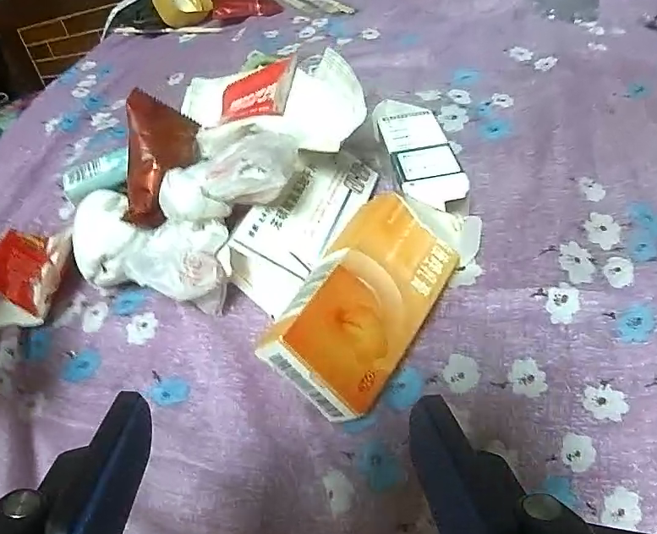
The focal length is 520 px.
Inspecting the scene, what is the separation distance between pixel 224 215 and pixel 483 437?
15.2cm

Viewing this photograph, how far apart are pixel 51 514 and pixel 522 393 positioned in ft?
0.630

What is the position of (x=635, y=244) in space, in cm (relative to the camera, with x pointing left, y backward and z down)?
(-17.1, -25.2, -1.2)

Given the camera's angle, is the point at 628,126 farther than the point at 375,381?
Yes

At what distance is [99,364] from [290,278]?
115mm

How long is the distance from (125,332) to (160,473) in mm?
91

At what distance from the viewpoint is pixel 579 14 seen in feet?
1.522

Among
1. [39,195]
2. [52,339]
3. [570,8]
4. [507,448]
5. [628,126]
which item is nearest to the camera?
[507,448]

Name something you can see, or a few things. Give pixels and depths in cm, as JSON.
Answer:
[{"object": "orange box", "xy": [356, 316], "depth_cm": 21.3}]

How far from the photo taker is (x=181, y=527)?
0.617ft

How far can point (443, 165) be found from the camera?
0.882 ft

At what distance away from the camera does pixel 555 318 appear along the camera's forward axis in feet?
0.759

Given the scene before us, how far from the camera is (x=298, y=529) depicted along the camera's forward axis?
183mm

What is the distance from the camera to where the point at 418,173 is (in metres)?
0.267

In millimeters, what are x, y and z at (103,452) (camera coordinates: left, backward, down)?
(41, -85, 34)

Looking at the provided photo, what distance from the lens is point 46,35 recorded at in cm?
107.6

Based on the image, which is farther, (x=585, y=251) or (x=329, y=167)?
(x=329, y=167)

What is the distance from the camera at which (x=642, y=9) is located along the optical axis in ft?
1.544
